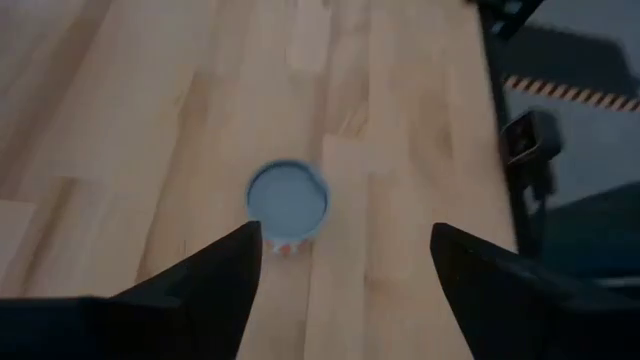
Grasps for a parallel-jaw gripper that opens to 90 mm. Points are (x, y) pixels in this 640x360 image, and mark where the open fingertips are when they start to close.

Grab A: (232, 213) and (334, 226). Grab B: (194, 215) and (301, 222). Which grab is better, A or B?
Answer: A

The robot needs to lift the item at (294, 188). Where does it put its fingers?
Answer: [[235, 201], [334, 219]]

